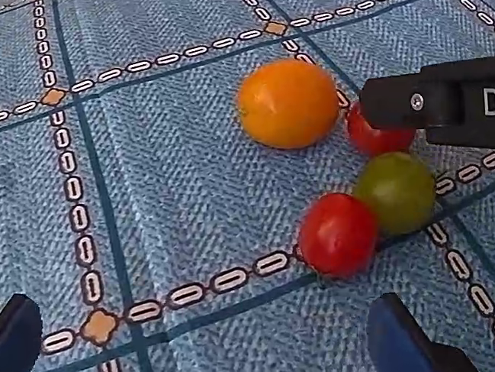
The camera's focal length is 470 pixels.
Turn this picture upside down. Is the orange @ <288, 100> then on the left or right of the green tomato @ <394, 186>?
right

After a left-right flip of the image, is the orange @ <288, 100> to the right or left of the green tomato @ <394, 186>?
right

If this image loads line by line from the top down, which of the green tomato @ <394, 186> or the orange @ <288, 100> appears on screen first?
the orange

In OpenGL-style texture coordinates with v = 0 at the bottom of the image, which has the smaller v, the orange @ <288, 100> or the green tomato @ <394, 186>?
the green tomato

